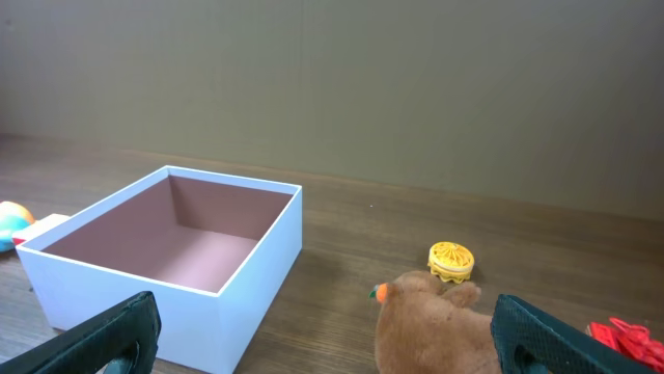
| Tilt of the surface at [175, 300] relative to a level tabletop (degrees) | 89° |
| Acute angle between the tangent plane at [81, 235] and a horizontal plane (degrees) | 89° |
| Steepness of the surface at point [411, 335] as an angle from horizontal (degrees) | 41° |
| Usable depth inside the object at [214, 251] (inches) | 3.6 in |
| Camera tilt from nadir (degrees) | 64° |
